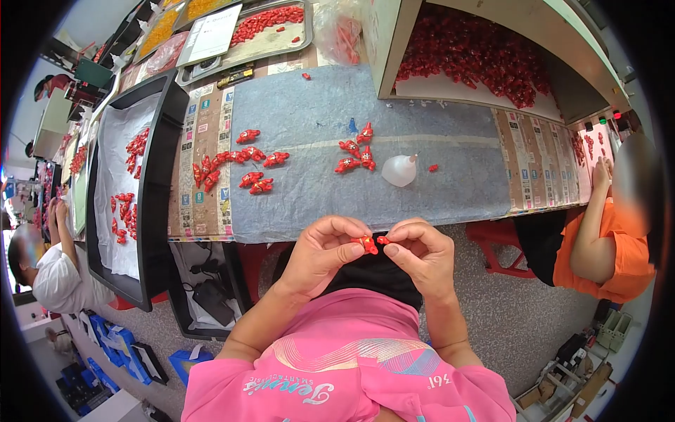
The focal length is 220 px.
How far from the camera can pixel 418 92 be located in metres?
0.313

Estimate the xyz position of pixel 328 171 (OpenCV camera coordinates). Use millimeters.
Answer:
(-7, -65, 328)

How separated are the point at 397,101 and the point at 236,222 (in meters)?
0.337

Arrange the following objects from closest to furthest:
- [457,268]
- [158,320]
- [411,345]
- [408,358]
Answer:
[408,358] → [411,345] → [457,268] → [158,320]

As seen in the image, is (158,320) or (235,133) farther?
(158,320)

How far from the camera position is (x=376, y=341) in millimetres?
245

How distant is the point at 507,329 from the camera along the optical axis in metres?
0.966

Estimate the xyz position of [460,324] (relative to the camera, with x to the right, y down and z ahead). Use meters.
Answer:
(0.223, 0.193, 0.294)

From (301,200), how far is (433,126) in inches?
9.94

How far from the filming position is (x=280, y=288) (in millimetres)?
266

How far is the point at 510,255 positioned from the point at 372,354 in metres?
1.278

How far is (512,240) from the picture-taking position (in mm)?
630

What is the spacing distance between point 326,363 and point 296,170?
27.1cm

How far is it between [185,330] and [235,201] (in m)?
0.595

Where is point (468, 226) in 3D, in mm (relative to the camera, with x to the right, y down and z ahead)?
(723, 67, 989)

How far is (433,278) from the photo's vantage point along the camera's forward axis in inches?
9.10

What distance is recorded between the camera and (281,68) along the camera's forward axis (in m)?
0.331

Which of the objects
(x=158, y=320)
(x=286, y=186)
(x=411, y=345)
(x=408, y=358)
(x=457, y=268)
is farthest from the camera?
(x=158, y=320)

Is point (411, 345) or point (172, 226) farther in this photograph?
point (172, 226)

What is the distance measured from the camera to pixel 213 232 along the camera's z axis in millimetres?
336

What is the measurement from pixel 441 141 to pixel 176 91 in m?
0.494

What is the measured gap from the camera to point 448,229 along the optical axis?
1013mm

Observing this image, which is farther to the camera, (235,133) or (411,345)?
(235,133)
